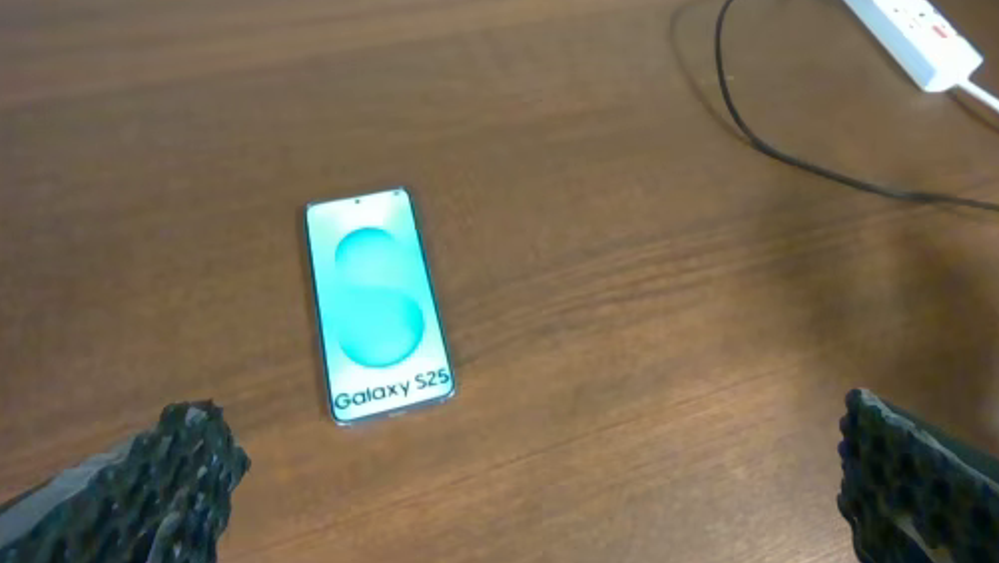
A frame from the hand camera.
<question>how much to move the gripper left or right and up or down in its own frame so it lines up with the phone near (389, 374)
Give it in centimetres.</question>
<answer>Left 8.7cm; down 17.4cm</answer>
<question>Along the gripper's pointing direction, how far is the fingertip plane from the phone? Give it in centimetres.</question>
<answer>21.6cm</answer>
